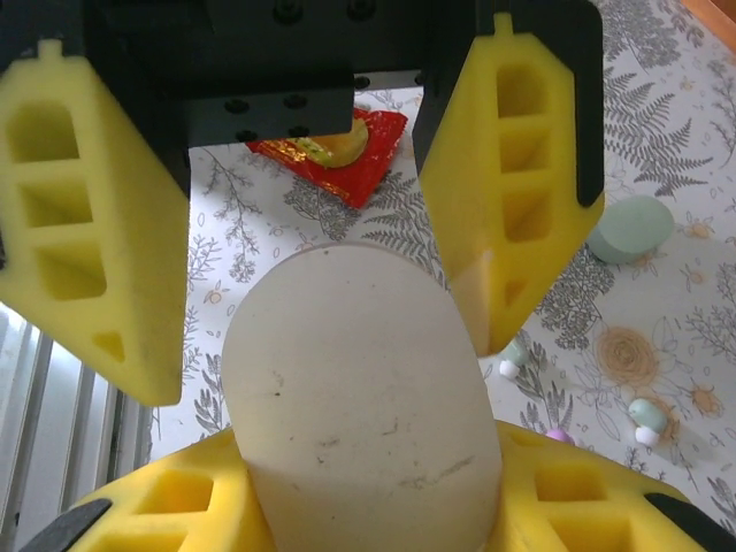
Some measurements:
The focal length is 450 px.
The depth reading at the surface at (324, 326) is 7 cm.
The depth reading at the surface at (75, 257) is 8 cm.
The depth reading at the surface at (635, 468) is 27 cm.
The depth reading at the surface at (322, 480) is 7 cm.
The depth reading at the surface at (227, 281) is 31 cm.
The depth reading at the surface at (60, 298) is 8 cm.
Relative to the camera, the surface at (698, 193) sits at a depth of 36 cm.
